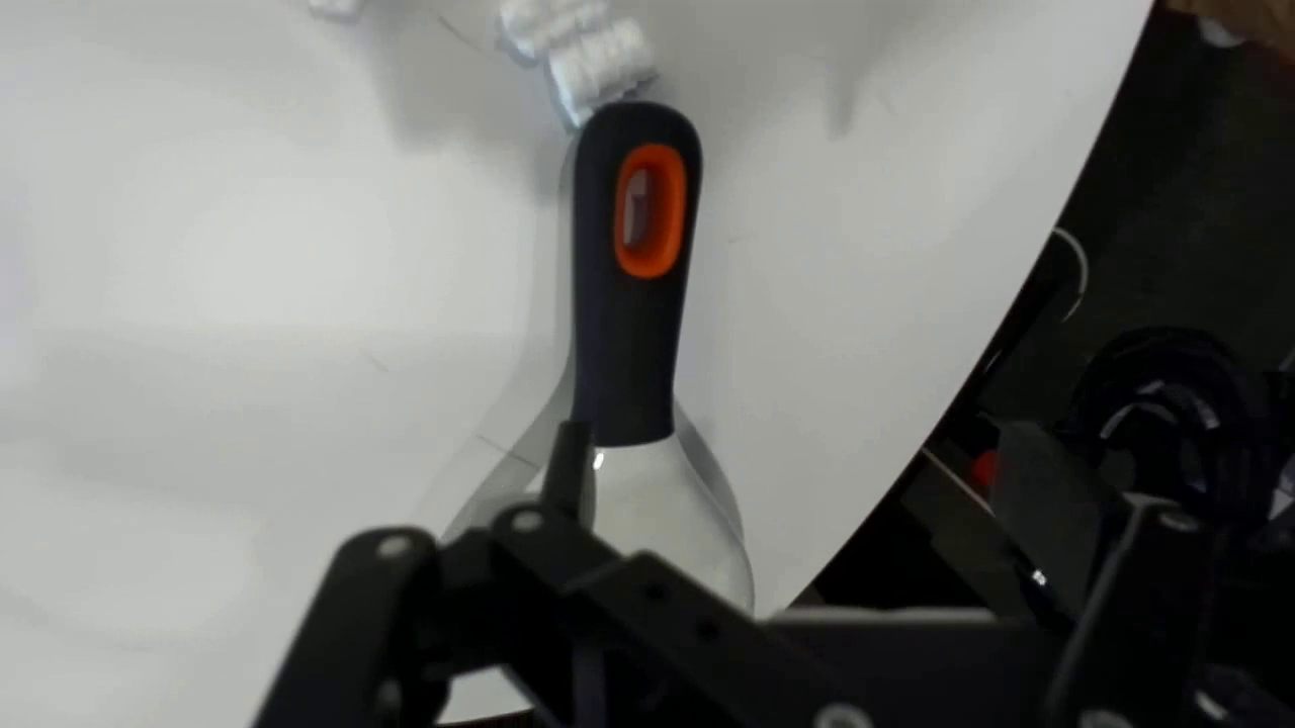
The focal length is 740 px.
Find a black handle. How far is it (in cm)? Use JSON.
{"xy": [640, 138], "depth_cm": 19.3}
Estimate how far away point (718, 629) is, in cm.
8.6
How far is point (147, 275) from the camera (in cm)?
19.6
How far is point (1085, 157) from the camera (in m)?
0.285
